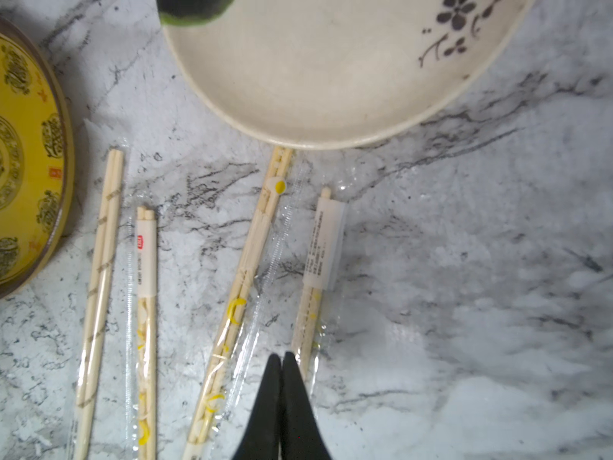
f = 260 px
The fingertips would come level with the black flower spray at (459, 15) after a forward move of 7 centimetres.
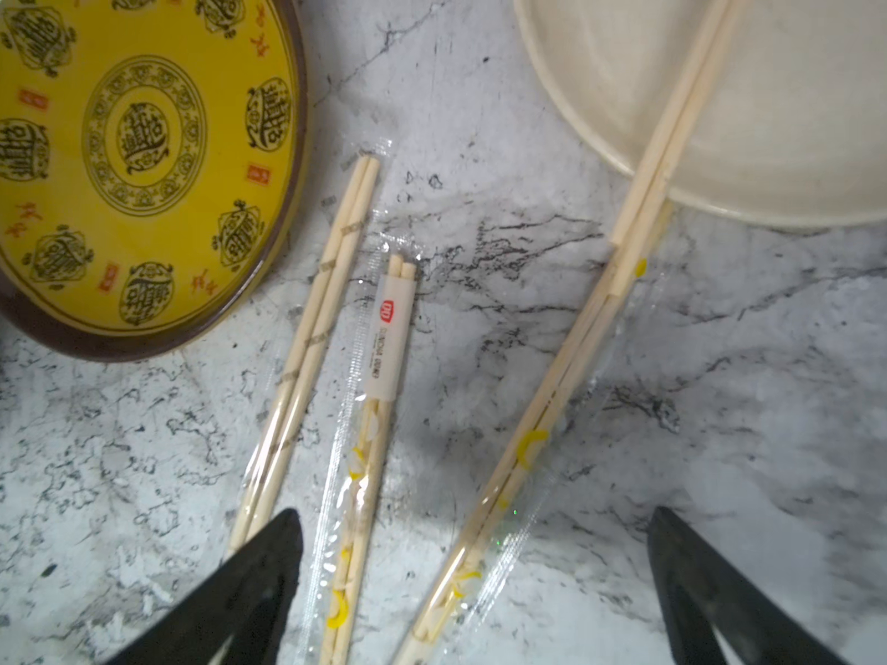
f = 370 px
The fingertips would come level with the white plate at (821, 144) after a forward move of 5 centimetres.
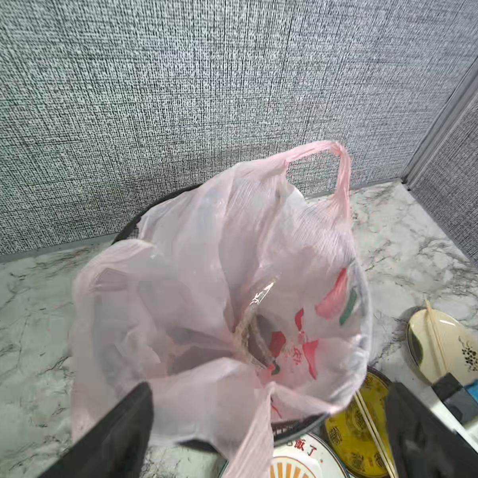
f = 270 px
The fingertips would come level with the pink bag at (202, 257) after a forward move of 20 centimetres.
